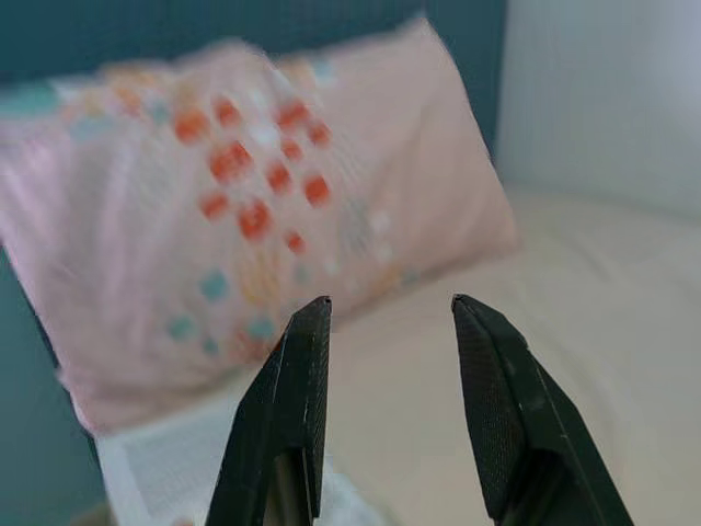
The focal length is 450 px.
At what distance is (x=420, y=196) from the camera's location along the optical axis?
1.860 ft

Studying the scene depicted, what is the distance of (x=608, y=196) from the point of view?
83.5 cm

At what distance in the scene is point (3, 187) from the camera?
0.401 metres

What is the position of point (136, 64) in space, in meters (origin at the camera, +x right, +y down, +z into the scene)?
(-0.248, -0.224, 0.510)

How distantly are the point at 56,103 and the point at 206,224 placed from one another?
17.7 centimetres

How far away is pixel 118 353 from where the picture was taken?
428 millimetres

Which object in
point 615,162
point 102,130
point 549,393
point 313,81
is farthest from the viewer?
point 615,162

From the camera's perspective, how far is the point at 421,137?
1.883 ft

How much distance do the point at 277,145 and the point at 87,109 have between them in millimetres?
179

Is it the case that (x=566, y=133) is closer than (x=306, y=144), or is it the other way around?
(x=306, y=144)

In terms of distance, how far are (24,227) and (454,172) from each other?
0.491 meters

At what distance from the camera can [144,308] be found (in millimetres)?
421

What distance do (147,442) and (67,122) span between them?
302mm

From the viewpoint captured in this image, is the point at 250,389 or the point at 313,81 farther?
the point at 313,81

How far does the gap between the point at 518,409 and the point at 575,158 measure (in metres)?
0.912

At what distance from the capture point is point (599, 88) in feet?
2.626

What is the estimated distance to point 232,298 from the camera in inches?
17.39

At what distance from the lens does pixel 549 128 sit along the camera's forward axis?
2.876ft

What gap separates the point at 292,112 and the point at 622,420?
1.413 feet

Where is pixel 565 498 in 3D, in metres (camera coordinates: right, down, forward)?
(0.031, 0.035, 0.064)

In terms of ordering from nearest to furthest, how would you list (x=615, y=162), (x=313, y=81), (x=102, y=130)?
(x=102, y=130), (x=313, y=81), (x=615, y=162)

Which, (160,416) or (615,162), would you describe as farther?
(615,162)

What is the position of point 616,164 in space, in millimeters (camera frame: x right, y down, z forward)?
(494, -171, 812)
